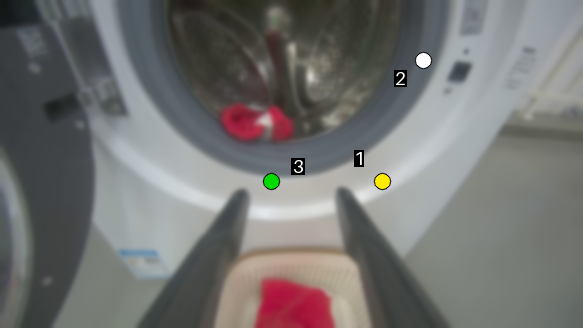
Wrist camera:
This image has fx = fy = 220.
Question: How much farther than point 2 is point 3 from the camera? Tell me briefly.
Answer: It's 112 mm deeper.

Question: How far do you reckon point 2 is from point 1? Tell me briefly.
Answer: Roughly 171 mm.

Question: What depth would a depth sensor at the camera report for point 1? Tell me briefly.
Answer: 347 mm.

